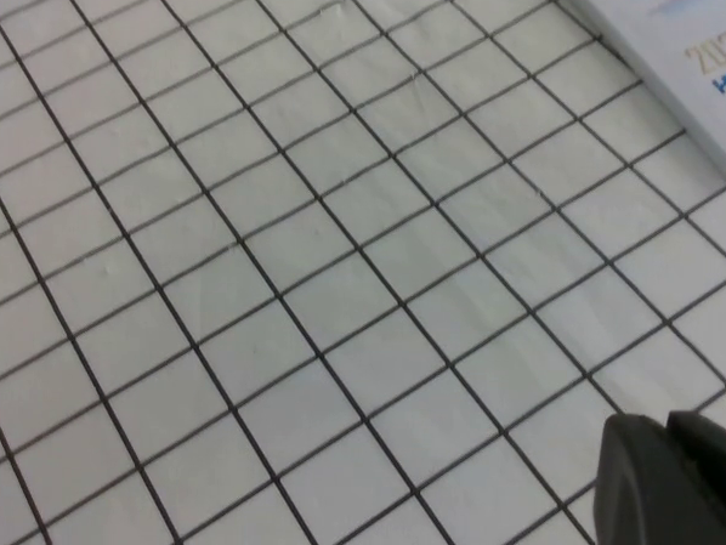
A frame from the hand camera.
Nearer to camera: the point at (355, 196), or the point at (261, 9)? The point at (355, 196).
what is distance of the book seen at (699, 43) to the camera 400mm.
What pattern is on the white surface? A grid of black lines
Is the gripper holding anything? No object can be seen in the part of the gripper that is in view.
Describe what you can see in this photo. A white surface with a grid of thin black lines fills most of the view. Part of a pale, flat item with some printing on it is at the top right. A dark gripper part shows at the bottom right corner.
